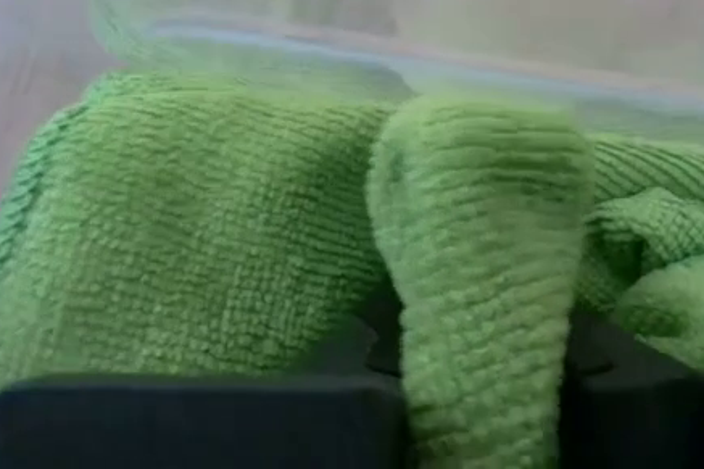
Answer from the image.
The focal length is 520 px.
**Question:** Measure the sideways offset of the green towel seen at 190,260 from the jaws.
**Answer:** I'd say 4.8 cm left.

